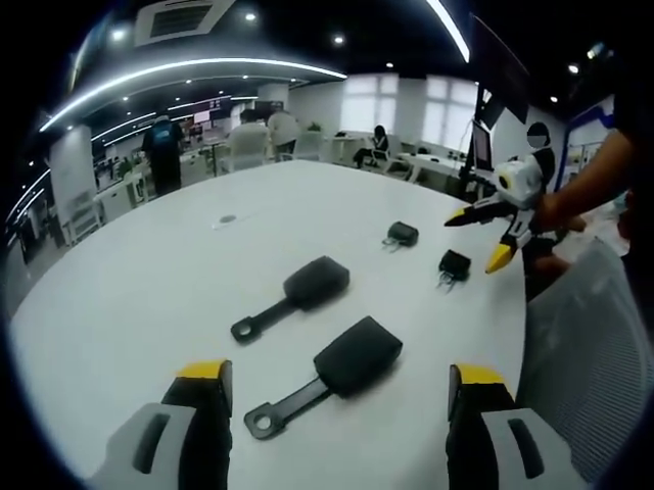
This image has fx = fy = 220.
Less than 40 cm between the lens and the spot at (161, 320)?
Yes
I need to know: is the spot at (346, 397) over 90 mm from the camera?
Yes
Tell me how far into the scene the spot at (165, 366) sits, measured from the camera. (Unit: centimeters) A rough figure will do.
Roughly 16 cm
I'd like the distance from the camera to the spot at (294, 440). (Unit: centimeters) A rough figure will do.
Roughly 13 cm
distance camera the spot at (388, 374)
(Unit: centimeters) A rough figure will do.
Roughly 19 cm
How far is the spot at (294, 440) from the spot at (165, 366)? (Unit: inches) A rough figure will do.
Roughly 6 in
